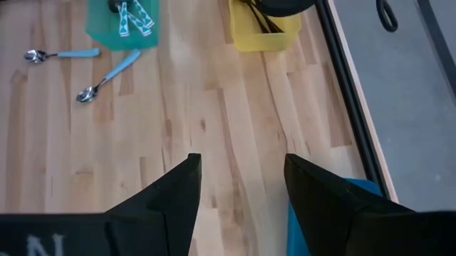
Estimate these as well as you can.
Prompt: For the TCP to reach the yellow bin at pixel (252, 41), what translation is needed in the TCP frame?
[1] right 3.9 centimetres; up 5.1 centimetres; forward 38.2 centimetres
[2] left 3.9 centimetres; down 5.1 centimetres; forward 38.2 centimetres
[3] right 3.9 centimetres; down 5.1 centimetres; forward 38.2 centimetres
[4] left 3.9 centimetres; up 5.1 centimetres; forward 38.2 centimetres
Response: [1] right 3.9 centimetres; up 5.1 centimetres; forward 38.2 centimetres

